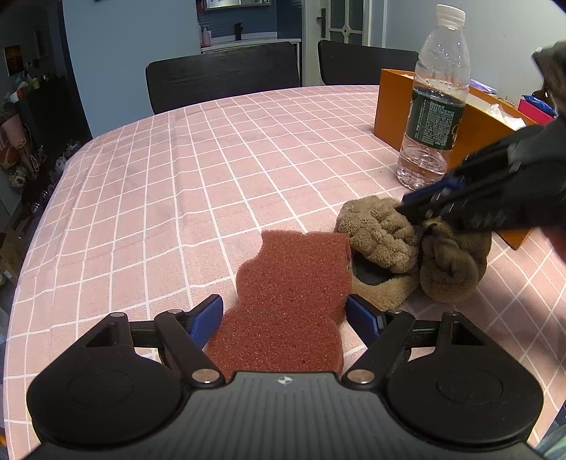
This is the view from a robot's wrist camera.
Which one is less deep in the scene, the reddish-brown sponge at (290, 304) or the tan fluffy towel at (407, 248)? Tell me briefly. the reddish-brown sponge
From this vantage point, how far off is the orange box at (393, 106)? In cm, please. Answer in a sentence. The camera is 33.9 centimeters from the orange box at (393, 106).
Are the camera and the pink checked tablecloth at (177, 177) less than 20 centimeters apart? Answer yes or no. No.
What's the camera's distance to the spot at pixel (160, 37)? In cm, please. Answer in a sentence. I'd estimate 123.8 centimeters.
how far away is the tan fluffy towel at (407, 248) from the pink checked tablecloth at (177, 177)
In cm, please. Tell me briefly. About 28.7 centimeters apart.
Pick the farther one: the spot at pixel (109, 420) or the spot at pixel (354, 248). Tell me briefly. the spot at pixel (354, 248)
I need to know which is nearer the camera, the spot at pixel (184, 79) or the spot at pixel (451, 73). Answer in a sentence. It's the spot at pixel (451, 73).
